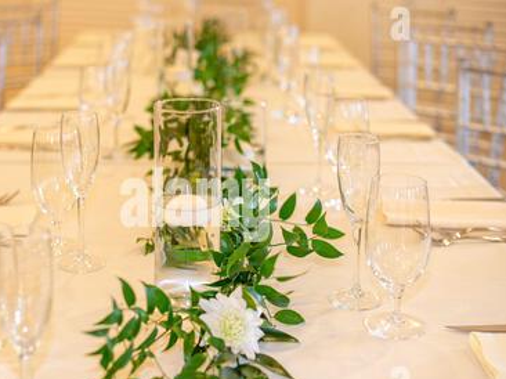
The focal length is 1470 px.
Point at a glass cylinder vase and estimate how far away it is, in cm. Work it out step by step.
Pixel: (185, 192)
Edges: (180, 302), (190, 98)
Span in the image = √((190 - 180)² + (302 - 98)²) = 204 px
Real span ≈ 25.5 cm
Depth = focal length × real span / span in the image = 1470 × 25.5 / 204 = 183.8 cm
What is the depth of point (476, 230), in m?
2.108
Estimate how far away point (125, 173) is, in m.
2.441
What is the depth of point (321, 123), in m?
2.277
